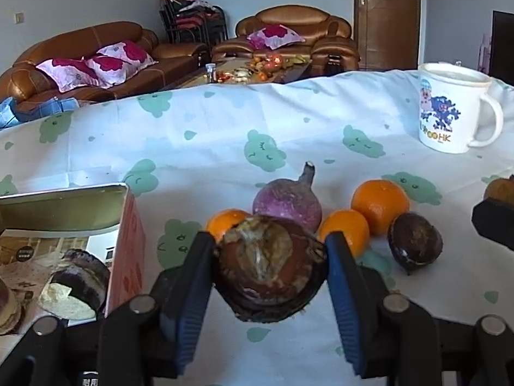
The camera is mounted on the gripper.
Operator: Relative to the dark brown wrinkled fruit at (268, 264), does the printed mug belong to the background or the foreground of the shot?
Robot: The background.
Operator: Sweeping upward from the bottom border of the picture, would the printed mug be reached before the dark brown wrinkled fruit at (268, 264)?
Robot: No.
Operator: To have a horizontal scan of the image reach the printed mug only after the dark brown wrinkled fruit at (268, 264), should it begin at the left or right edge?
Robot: Left.
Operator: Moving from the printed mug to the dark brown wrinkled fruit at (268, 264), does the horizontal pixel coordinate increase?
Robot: No.
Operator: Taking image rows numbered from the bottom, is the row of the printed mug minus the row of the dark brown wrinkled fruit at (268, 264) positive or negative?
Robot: Positive.
